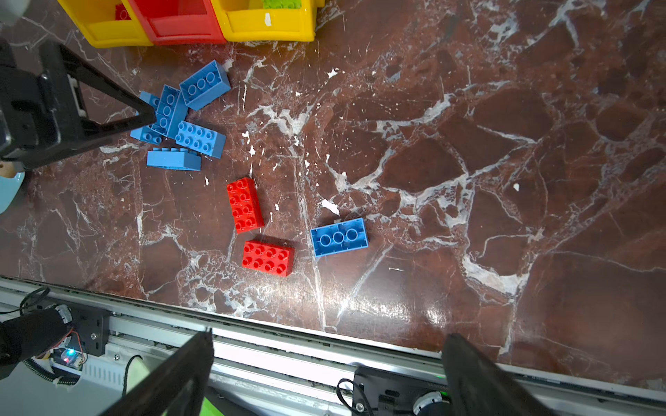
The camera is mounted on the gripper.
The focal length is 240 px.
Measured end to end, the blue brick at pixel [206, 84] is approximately 7.1 cm.
